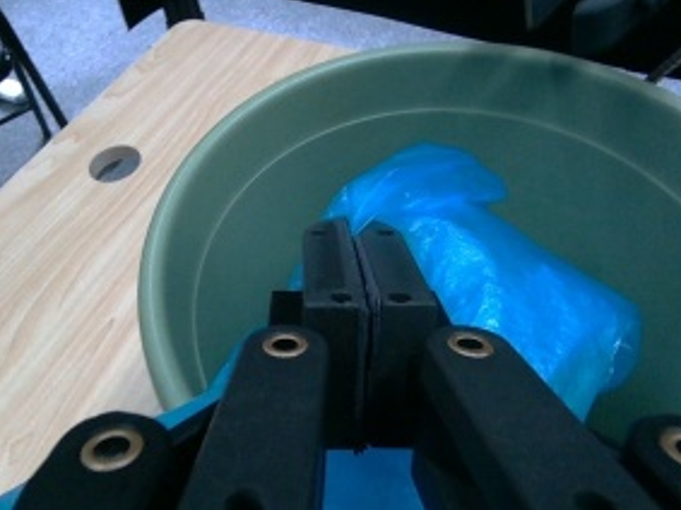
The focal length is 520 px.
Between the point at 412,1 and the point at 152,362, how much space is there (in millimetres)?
1310

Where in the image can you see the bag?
[496, 282]

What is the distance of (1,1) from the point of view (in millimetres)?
1871

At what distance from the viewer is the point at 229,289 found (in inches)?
8.55

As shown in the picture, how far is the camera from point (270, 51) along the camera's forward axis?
580 millimetres

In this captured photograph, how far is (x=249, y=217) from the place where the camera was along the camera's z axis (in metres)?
0.228

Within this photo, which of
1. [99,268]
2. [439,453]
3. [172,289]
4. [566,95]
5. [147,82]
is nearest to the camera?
[439,453]

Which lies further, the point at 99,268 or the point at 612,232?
the point at 99,268

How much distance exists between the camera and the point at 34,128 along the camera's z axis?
1.422 m

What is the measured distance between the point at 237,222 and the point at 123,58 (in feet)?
5.448

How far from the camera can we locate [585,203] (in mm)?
249

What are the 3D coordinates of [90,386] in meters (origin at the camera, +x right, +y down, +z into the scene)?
(-0.173, 0.090, 0.347)

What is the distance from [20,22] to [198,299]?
210.9 cm

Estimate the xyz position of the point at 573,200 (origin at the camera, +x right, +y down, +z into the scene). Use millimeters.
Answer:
(108, -25, 251)

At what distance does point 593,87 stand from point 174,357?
199 mm

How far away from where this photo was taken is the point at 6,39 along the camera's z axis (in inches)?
37.39

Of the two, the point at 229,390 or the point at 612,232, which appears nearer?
the point at 229,390

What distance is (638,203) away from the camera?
0.232 meters

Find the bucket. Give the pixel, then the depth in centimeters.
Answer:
(186, 234), 18.7 centimeters
